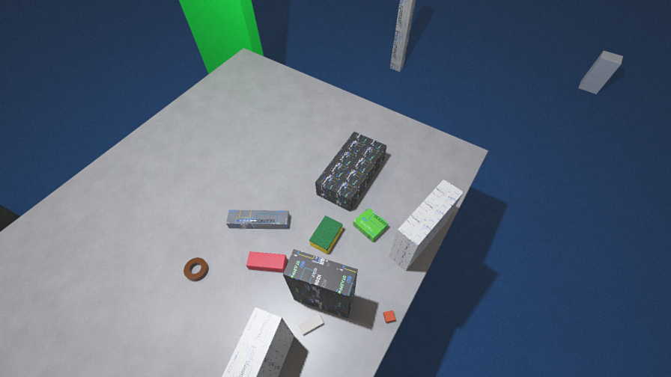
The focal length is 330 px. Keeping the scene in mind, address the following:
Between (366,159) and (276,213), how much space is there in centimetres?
32.9

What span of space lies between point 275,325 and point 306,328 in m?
0.205

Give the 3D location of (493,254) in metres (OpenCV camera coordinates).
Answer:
(0.811, 0.339, 1.671)

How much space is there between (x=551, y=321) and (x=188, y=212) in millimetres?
1613

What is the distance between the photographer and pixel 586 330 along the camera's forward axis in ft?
4.812

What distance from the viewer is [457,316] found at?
1.509 metres

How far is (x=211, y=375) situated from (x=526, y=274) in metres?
1.493

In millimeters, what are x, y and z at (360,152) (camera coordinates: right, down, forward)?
(82, -118, 1062)

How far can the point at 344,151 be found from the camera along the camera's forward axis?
3.494 ft

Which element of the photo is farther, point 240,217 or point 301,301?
point 240,217

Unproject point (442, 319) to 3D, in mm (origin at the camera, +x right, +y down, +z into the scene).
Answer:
(495, 602, 1503)

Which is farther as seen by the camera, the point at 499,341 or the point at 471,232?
the point at 471,232

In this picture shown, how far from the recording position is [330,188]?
98.5 cm

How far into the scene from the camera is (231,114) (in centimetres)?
126.9

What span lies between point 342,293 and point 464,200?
1.385 meters

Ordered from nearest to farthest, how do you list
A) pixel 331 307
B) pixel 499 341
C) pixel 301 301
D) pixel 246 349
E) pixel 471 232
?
pixel 246 349 → pixel 331 307 → pixel 301 301 → pixel 499 341 → pixel 471 232

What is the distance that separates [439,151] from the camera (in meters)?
1.154

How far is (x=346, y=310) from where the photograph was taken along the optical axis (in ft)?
2.575

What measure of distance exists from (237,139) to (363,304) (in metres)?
0.733

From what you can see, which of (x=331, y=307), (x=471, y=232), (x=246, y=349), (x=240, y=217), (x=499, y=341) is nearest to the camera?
(x=246, y=349)

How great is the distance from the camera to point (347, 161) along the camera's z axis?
3.420ft

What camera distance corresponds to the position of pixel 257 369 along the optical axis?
1.975 feet
